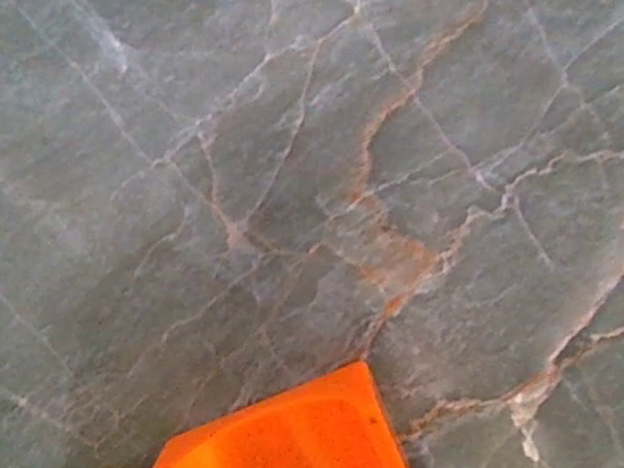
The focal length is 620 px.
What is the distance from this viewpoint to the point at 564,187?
0.087 m

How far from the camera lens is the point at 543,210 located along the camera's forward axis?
0.286 ft

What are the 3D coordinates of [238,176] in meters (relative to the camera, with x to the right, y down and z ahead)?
(-0.010, -0.008, 0.086)

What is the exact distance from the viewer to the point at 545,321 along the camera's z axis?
8.8 cm

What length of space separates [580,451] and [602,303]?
2.2 centimetres

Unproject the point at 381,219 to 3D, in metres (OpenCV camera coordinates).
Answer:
(0.010, -0.002, 0.087)

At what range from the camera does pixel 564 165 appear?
8.7 cm

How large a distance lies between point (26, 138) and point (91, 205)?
0.50 inches

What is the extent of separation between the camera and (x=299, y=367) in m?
0.089

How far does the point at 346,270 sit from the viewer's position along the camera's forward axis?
8.8 centimetres

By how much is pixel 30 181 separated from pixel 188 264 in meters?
0.025

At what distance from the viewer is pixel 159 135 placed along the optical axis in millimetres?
86

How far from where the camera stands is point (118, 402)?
0.089m

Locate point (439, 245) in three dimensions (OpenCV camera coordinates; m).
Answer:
(0.018, 0.002, 0.087)

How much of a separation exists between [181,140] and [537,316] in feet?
0.183

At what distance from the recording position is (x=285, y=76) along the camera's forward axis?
0.086 metres

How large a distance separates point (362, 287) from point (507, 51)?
0.123 feet

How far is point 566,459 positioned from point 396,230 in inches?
1.66
